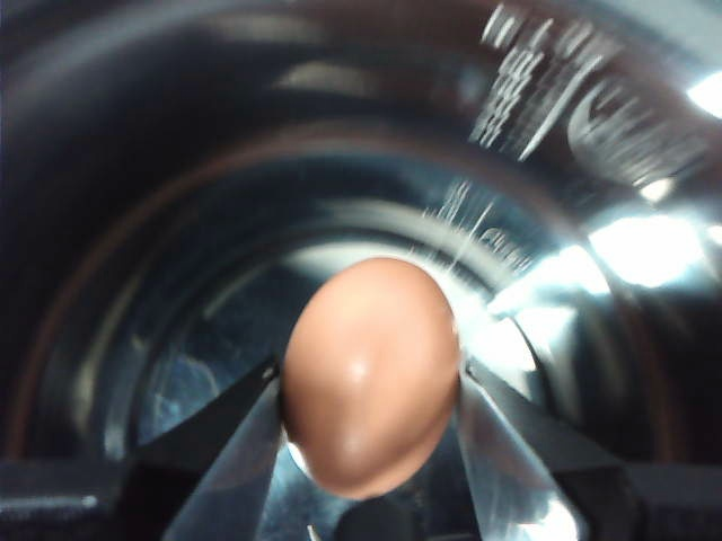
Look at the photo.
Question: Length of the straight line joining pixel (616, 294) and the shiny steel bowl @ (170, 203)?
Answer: 14.0 cm.

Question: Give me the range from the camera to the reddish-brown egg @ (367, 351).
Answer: 10.5 cm.

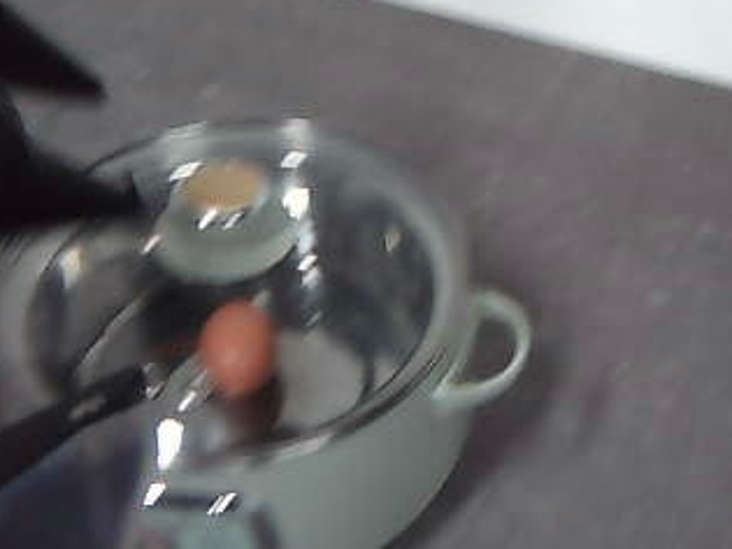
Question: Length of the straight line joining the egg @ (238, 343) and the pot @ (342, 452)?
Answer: 9.9 cm.

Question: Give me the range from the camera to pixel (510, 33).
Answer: 93.2 cm.

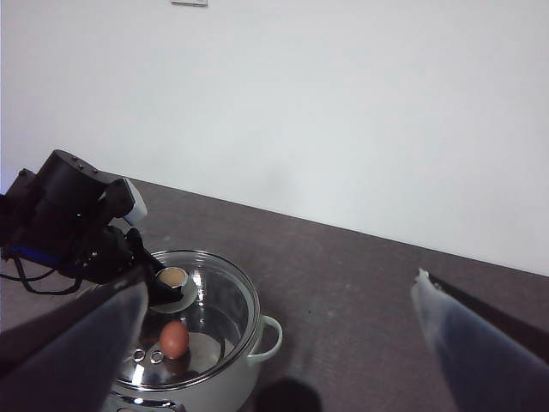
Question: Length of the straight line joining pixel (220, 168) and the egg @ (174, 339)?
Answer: 52.4 cm.

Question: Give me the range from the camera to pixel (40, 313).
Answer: 68.6 cm.

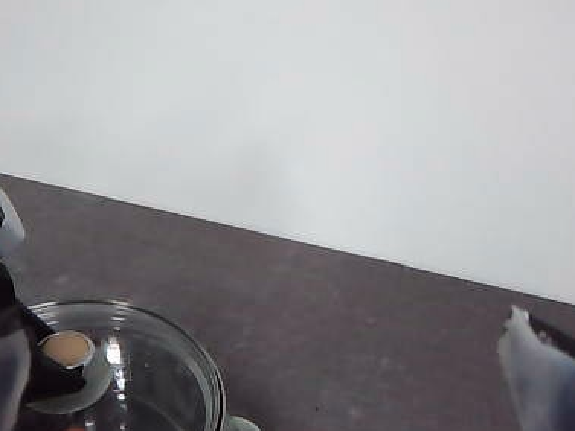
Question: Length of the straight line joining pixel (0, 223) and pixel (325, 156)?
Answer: 55.2 cm.

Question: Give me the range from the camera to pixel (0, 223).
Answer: 39.9 cm.

